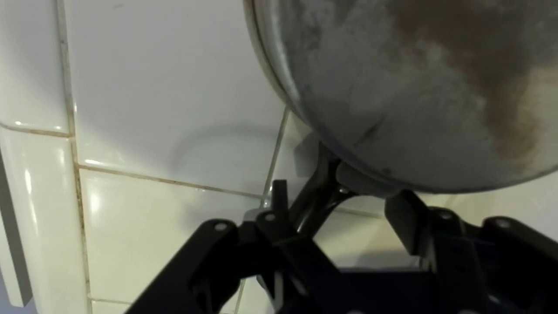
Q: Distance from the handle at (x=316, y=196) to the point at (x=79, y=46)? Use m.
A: around 0.131 metres
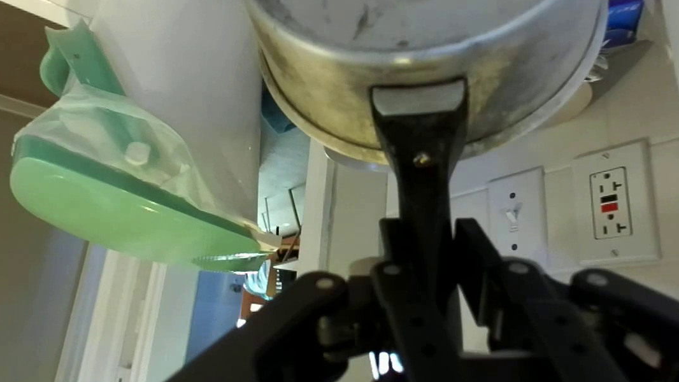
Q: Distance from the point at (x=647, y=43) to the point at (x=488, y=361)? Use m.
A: around 0.497 metres
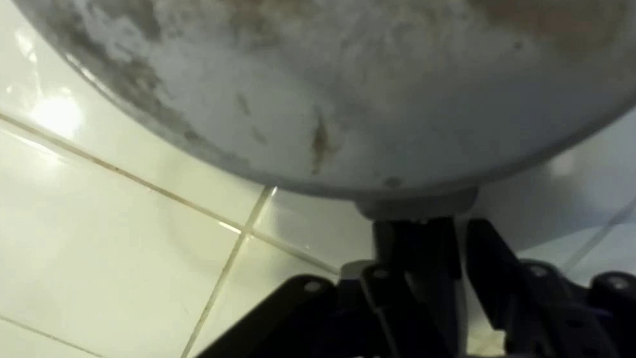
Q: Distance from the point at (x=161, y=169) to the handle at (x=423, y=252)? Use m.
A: around 0.098 metres
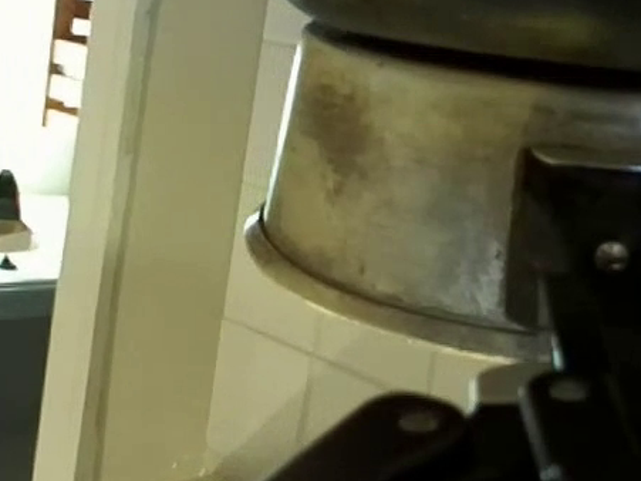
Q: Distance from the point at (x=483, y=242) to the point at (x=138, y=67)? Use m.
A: around 0.795 metres
